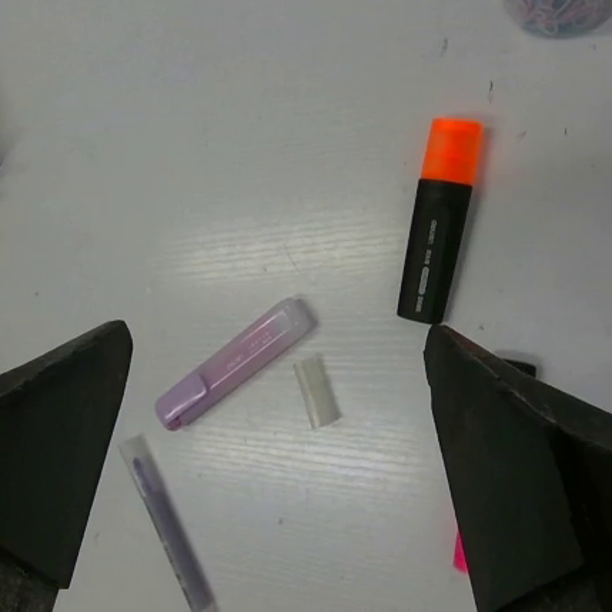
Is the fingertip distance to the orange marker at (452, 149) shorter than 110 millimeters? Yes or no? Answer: no
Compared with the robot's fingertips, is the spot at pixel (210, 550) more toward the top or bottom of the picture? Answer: bottom
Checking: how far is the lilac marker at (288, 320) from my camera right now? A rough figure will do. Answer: 325 millimeters
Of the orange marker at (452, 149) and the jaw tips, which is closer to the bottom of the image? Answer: the jaw tips
